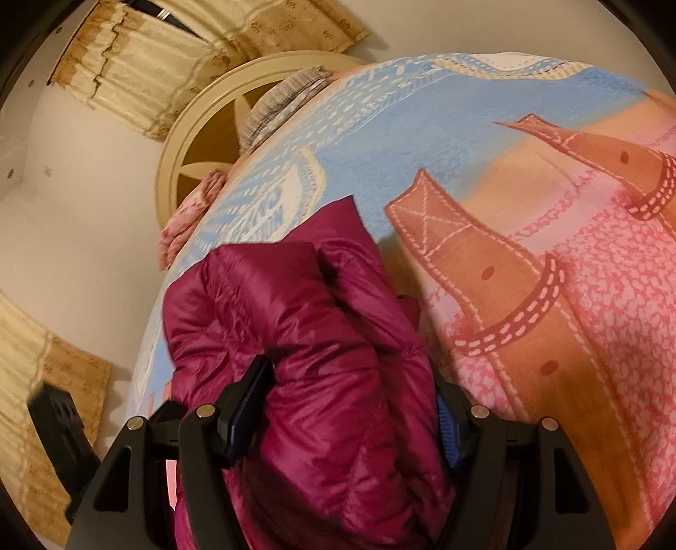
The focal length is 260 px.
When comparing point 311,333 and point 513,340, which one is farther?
point 513,340

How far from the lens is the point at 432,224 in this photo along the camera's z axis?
19.8 cm

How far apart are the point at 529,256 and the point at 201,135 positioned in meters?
1.802

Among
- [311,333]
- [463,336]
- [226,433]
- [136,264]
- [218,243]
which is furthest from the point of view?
[136,264]

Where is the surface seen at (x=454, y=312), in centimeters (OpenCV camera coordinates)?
(7.1, 1.3, 15.1)

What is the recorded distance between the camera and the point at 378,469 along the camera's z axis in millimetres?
68

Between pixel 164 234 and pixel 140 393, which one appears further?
pixel 164 234

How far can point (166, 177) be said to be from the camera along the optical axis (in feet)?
4.566

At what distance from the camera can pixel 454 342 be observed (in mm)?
140

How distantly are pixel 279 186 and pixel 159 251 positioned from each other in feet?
3.838

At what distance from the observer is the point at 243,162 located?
49.11 inches

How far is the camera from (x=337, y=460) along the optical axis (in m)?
0.070

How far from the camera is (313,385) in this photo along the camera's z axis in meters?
0.087

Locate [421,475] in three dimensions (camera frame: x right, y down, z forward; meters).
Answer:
(0.029, 0.066, 0.073)

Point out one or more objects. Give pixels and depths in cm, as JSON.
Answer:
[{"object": "bed", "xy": [527, 296], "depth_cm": 11.9}, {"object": "magenta jacket", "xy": [320, 360], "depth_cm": 8.9}]

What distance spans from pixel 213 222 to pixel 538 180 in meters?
0.964

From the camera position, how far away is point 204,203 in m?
1.121

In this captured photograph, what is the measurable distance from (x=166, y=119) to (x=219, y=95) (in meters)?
0.424
